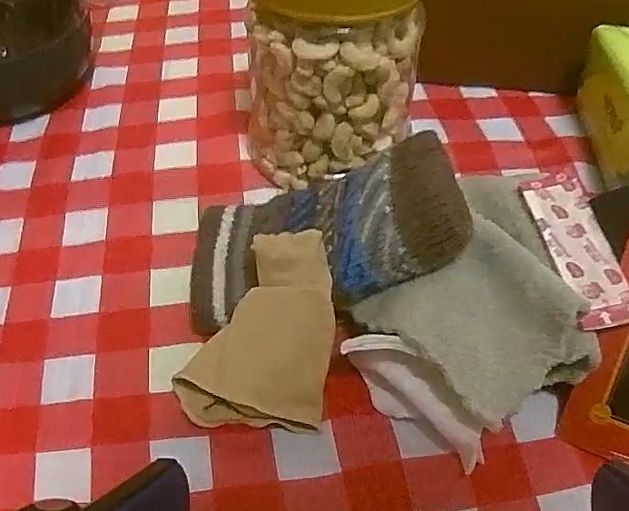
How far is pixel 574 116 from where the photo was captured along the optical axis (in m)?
0.471

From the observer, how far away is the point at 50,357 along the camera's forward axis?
0.329 m

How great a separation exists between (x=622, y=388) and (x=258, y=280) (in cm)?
17.8

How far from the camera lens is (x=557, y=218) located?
316mm

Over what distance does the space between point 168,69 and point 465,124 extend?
0.757 feet

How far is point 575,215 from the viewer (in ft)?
1.036

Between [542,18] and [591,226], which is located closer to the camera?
[591,226]

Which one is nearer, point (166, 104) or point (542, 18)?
point (542, 18)

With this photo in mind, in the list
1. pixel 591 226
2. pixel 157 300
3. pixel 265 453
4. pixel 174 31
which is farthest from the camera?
pixel 174 31

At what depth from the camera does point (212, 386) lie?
291 mm

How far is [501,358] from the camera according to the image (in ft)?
0.921

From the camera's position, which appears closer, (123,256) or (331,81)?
(331,81)

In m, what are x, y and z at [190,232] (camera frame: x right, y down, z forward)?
(-0.072, -0.014, 0.390)

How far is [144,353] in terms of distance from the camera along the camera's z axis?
33.1 centimetres

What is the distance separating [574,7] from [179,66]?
0.298m

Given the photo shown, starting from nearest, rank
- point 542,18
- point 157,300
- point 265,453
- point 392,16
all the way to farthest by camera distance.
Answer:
point 265,453 → point 392,16 → point 157,300 → point 542,18

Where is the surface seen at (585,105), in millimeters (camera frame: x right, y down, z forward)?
(188, -108, 443)

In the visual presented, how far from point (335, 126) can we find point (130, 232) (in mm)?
134

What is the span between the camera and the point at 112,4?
0.592m

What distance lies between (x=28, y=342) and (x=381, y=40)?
0.797ft

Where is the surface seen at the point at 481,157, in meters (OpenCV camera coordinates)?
(0.109, -0.066, 0.437)

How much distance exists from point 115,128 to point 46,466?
0.832 feet

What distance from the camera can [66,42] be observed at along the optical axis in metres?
0.444
